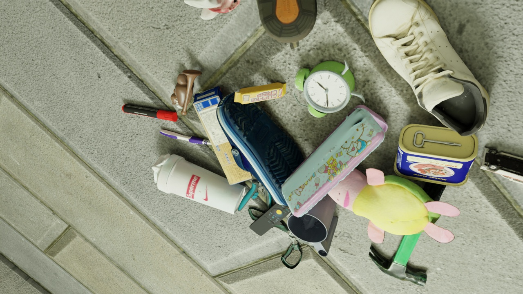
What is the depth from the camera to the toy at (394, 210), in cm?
67.9
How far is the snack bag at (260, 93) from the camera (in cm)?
67.9
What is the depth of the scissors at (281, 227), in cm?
95.5
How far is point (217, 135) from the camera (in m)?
0.75
